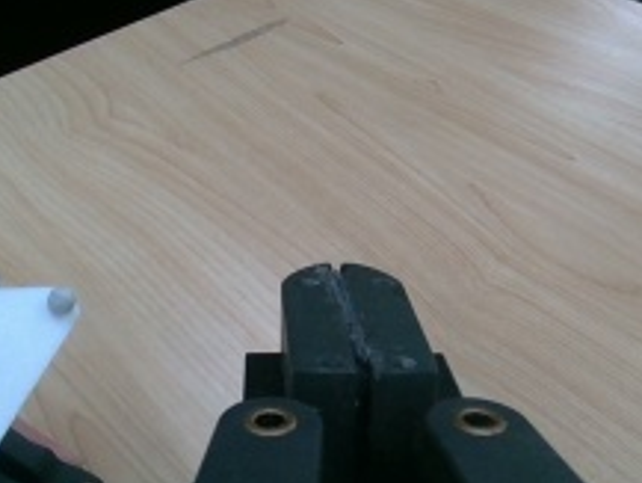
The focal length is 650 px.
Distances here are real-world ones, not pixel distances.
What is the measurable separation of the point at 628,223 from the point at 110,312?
25.3 centimetres

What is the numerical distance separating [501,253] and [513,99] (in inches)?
5.18

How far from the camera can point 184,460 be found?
0.235m

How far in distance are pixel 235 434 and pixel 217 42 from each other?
1.381 ft

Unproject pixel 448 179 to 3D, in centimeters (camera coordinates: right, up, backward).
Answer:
(6.7, 3.2, -34.9)

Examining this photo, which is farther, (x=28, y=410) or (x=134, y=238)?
(x=134, y=238)

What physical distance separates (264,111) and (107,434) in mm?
220

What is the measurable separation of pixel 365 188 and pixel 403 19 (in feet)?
0.610

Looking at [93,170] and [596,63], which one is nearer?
[93,170]

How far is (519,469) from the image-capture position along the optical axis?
0.063 m

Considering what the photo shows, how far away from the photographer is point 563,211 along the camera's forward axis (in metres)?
0.332

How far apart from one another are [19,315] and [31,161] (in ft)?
0.879

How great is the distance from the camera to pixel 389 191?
1.125 ft

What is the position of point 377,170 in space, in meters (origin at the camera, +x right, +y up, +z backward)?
(0.030, 0.038, -0.355)

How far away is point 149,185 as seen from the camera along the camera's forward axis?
34.7cm

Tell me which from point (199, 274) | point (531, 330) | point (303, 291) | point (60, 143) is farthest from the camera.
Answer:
point (60, 143)

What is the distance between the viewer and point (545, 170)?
1.162ft

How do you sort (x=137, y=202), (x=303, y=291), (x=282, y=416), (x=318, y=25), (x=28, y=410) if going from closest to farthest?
(x=282, y=416) → (x=303, y=291) → (x=28, y=410) → (x=137, y=202) → (x=318, y=25)

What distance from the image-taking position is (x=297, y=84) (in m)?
0.414

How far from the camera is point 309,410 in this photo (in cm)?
7.1

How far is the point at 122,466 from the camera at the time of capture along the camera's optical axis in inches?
9.20

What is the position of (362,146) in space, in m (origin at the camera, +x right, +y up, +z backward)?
(0.023, 0.053, -0.370)

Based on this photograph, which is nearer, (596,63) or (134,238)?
(134,238)
